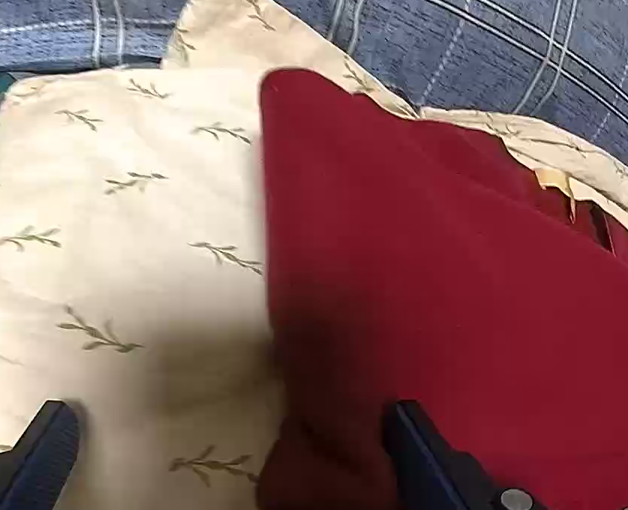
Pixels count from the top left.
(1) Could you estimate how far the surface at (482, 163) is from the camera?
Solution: The depth is 25.4 cm.
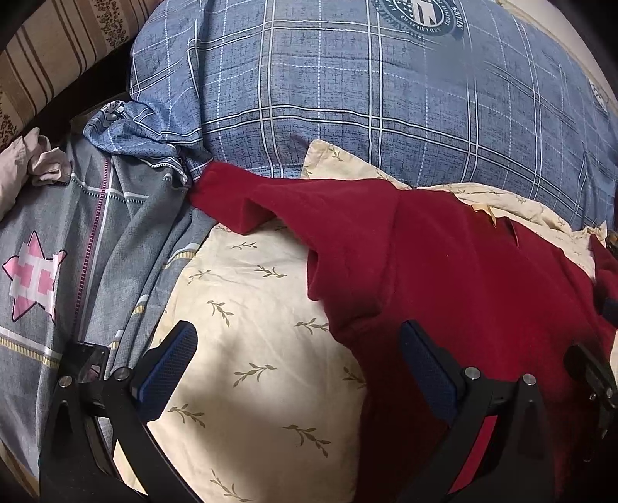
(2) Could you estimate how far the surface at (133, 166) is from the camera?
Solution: The depth is 29.8 cm.
